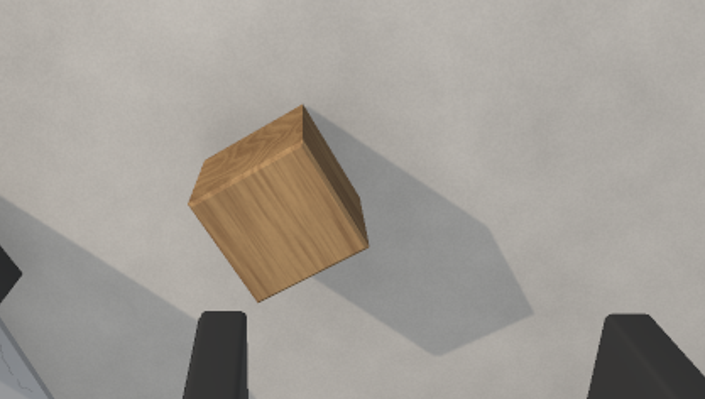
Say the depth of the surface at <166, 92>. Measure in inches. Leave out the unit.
7.1
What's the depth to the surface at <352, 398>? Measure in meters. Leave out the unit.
0.227
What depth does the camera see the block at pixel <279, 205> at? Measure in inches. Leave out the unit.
6.3
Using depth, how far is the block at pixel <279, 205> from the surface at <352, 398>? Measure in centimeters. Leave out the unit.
9.4
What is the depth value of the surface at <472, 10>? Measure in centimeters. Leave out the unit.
17.8
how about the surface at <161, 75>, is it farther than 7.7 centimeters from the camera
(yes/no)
yes
